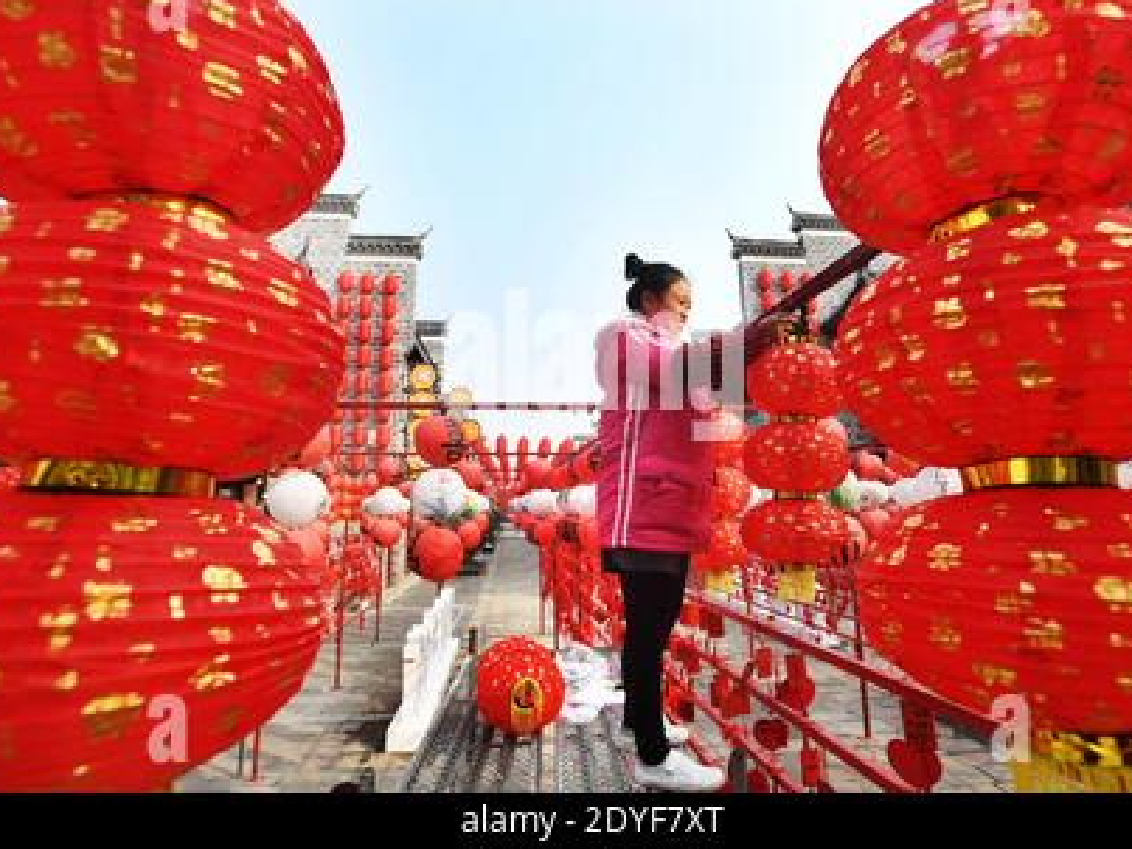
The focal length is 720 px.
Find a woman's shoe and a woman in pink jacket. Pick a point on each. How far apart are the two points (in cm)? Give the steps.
Woman's shoe: pixel (678, 774), depth ≈ 217.1 cm
Woman in pink jacket: pixel (655, 498), depth ≈ 217.1 cm
Offset across the image ≈ 83.3 cm
Depth offset = 217.1 - 217.1 = 0.0 cm
Total distance = sqrt(offset across the image^2 + depth offset^2) = sqrt(83.3^2 + 0.0^2) = 83.3 cm
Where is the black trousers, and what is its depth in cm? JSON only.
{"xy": [647, 653], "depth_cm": 220.9}
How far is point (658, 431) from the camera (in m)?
2.224
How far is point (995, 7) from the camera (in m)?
1.417
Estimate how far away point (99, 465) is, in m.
1.275
